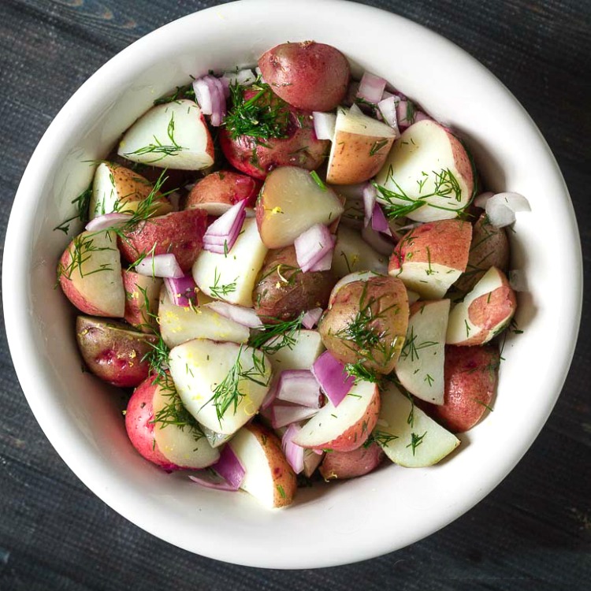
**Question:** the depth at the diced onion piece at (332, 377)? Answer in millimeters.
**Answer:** About 462 millimeters.

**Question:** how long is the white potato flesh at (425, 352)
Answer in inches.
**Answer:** Around 1.6 inches long.

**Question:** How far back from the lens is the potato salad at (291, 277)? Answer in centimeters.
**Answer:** Somewhere near 45.6 centimeters.

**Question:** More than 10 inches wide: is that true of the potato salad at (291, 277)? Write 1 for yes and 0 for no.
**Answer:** 0

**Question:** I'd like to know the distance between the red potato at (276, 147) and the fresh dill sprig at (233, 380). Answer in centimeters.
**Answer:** It comes to 10.2 centimeters.

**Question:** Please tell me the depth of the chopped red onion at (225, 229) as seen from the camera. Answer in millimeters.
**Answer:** 460 millimeters, roughly.

